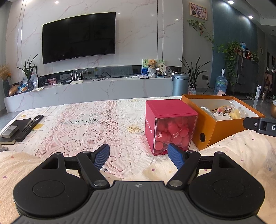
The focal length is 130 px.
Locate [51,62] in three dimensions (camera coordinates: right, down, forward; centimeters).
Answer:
(-140.7, -85.9, 160.4)

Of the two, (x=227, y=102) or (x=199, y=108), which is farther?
(x=227, y=102)

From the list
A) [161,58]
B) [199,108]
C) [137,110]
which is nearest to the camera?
[199,108]

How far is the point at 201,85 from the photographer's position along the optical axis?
231.5cm

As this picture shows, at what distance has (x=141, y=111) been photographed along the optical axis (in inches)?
22.60

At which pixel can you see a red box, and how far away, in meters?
(170, 124), 0.292 meters

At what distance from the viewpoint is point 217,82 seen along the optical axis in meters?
2.175

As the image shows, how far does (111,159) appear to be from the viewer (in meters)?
0.313

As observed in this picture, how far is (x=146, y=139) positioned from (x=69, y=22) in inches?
78.89

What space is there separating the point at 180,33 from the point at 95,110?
206.0 centimetres

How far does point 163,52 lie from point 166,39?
0.240 meters

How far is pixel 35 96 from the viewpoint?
1542mm

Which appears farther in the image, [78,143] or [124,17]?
[124,17]

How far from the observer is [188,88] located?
177.2cm

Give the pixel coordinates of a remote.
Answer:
[30,127]

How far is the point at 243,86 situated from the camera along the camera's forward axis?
2150 millimetres

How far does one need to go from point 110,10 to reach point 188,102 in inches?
77.63

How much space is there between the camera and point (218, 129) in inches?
10.51

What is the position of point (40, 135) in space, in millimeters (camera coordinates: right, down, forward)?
(-368, 76, 378)
